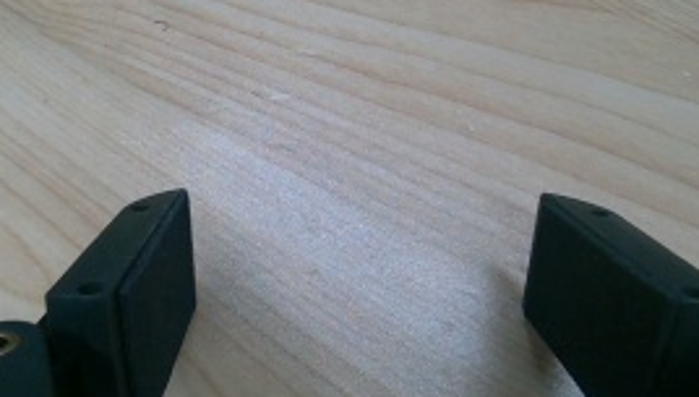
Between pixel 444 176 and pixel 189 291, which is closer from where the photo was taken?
pixel 189 291

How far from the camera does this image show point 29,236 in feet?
0.359

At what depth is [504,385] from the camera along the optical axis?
0.332ft

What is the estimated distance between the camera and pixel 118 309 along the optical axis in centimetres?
6.3

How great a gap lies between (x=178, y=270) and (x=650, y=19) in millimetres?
134

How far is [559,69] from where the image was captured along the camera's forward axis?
0.456 feet

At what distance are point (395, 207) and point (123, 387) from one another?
0.220 feet

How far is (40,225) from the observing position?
0.111 m

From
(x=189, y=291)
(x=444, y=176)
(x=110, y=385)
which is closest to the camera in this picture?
(x=110, y=385)

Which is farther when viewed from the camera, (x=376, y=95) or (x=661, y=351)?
(x=376, y=95)

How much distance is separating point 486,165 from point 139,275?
0.081 m

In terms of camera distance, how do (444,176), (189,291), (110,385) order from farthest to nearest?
(444,176), (189,291), (110,385)

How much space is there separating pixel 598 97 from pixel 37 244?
0.415ft

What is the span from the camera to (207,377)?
3.87 inches

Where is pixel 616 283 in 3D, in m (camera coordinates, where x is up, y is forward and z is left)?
(-0.011, 0.074, -0.034)

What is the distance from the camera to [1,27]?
13.7 centimetres

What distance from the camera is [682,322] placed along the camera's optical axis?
65 mm

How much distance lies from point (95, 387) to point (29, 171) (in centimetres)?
7.1

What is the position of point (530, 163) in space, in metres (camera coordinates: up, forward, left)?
(0.008, 0.125, -0.039)

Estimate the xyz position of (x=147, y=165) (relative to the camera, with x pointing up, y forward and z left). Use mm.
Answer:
(7, 119, 43)

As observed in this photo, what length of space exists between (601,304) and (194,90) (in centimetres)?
9.6

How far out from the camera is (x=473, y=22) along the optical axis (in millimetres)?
146
